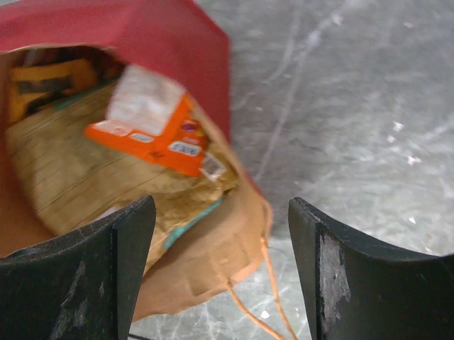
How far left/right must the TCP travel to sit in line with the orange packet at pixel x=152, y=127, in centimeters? 7.7 cm left
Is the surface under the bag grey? Yes, the surface is grey with pale speckles.
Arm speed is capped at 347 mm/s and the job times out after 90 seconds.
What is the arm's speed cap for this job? 347 mm/s
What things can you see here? I can see an open red bag-like container with orange, white and brown packaging inside, thin orange cords, a speckled grey surface and two black gripper fingers.
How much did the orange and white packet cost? I can't tell its price from a photo.
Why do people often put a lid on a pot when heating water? A lid keeps the heat in, so the water boils sooner.
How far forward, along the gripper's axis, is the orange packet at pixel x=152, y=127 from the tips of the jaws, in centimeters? ~12.7 cm
